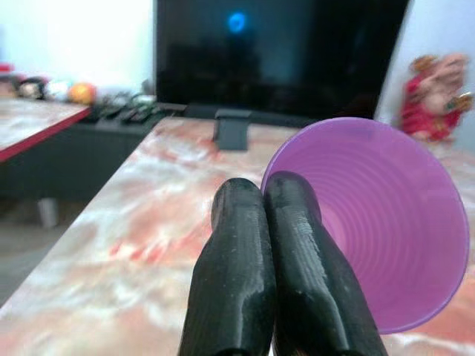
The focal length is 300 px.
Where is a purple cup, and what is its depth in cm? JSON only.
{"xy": [395, 216], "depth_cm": 13.2}
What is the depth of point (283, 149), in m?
0.110
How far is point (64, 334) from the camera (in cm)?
21.3
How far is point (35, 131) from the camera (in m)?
0.607
